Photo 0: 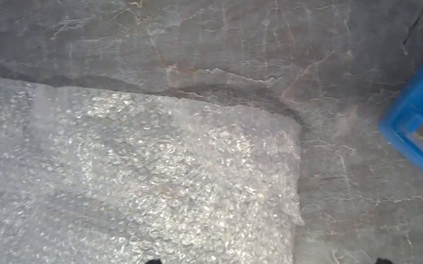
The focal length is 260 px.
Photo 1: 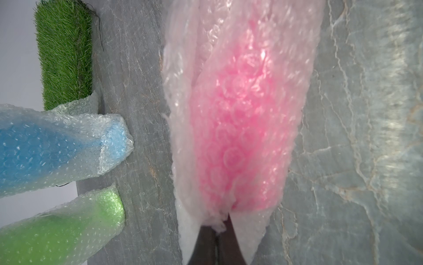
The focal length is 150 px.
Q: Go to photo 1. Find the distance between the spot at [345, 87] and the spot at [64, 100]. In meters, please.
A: 0.483 meters
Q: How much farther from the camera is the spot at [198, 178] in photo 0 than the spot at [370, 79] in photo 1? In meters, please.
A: 0.119 meters
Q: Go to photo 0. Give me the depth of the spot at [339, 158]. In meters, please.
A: 0.184 meters
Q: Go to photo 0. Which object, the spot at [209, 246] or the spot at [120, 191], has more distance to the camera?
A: the spot at [120, 191]
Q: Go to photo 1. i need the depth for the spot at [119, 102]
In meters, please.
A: 0.288 meters
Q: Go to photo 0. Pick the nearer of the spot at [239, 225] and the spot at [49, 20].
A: the spot at [239, 225]
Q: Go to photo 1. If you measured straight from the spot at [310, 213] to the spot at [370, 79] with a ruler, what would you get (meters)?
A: 0.121 meters
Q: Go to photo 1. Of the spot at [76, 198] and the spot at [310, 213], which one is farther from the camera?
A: the spot at [76, 198]
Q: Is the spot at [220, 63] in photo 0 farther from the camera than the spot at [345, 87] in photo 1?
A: yes
